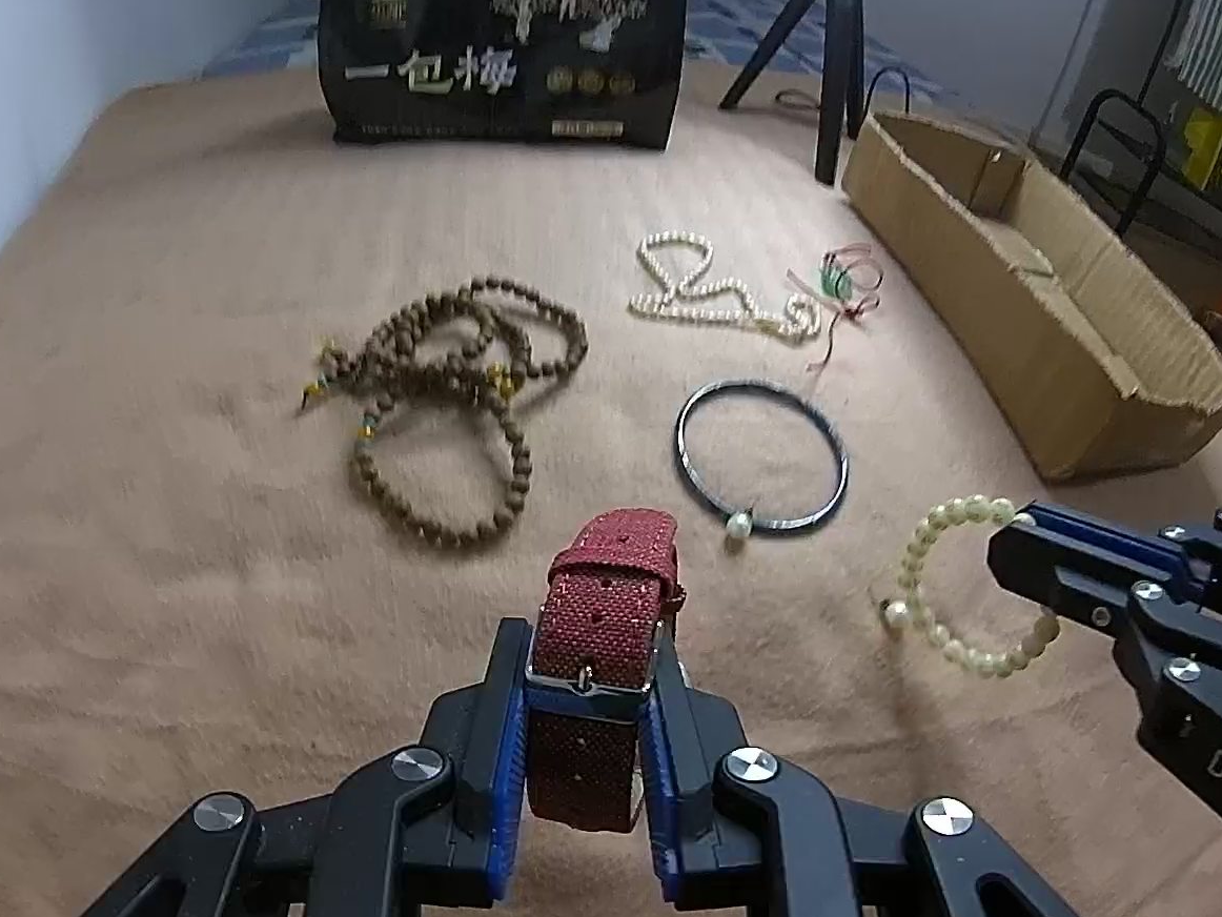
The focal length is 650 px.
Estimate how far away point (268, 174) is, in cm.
34.7
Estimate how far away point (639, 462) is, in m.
0.231
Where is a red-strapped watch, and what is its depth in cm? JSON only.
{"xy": [614, 589], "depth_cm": 10.1}
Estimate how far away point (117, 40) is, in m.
0.387
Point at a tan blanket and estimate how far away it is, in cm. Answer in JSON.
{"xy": [117, 589], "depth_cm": 18.1}
